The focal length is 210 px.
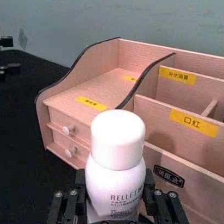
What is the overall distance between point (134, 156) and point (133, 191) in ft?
0.079

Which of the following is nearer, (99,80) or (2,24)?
(99,80)

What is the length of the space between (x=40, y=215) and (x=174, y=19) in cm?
37.3

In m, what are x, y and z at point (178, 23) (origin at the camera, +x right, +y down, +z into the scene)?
(0.119, -0.160, 0.384)

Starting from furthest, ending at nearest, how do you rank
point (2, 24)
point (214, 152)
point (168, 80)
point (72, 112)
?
1. point (2, 24)
2. point (168, 80)
3. point (72, 112)
4. point (214, 152)

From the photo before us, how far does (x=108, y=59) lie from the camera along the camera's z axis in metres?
0.372

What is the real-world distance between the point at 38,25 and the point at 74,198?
25.93 inches

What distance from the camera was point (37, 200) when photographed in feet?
0.826

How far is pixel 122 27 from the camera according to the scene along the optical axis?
46.4 cm

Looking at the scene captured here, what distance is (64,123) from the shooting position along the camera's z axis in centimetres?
28.6

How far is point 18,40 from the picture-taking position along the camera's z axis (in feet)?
2.576

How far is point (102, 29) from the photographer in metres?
0.504

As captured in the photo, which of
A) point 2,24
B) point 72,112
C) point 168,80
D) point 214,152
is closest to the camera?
point 214,152

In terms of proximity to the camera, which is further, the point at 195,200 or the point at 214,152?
the point at 214,152

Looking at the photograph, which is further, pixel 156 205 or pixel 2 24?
pixel 2 24

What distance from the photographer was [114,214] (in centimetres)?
13.9

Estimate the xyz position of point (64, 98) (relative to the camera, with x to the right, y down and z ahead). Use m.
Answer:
(-0.066, -0.019, 0.295)

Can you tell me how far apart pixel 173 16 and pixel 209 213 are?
1.072 ft

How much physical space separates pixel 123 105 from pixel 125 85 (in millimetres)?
94

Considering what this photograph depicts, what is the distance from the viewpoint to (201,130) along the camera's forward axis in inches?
8.80

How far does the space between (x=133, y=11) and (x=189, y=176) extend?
14.12 inches

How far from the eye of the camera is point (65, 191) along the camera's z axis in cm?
26.4

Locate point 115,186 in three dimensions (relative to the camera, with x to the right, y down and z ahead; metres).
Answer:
(0.002, 0.044, 0.127)
